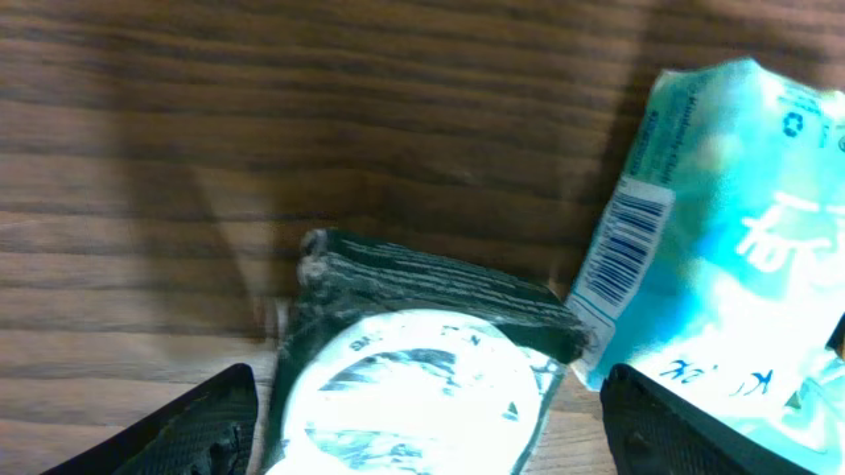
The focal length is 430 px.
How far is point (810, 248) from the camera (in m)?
0.084
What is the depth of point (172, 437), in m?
0.069
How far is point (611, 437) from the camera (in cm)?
9.0
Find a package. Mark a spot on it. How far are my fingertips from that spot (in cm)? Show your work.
Where the fingertips would meet: at (421, 389), depth ≈ 9.5 cm
Package: at (432, 342), depth ≈ 8.6 cm
Ahead = object depth - fingertip depth = 8.6 - 9.5 = -0.9 cm
Right of the fingertips ≈ 0.2 cm
Down from the fingertips ≈ -1.3 cm
Straight-line distance = √(ahead² + right² + down²) = √((-0.9)² + 0.2² + (-1.3)²) = 1.6 cm
